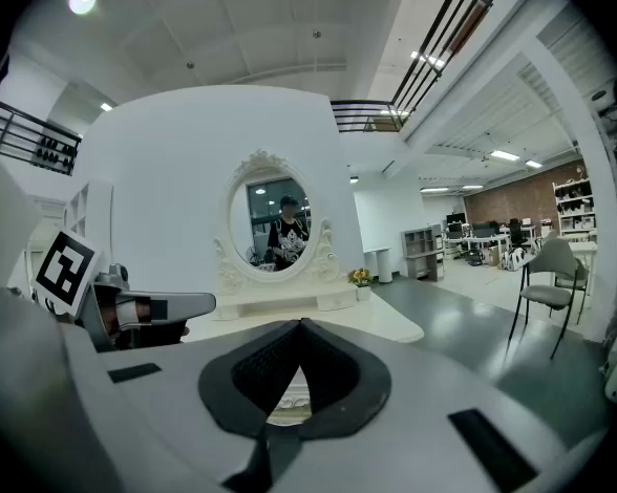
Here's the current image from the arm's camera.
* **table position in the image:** (384, 323)
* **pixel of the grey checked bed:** No grey checked bed in this image
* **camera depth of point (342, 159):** 81.4 cm
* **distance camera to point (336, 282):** 77.2 cm
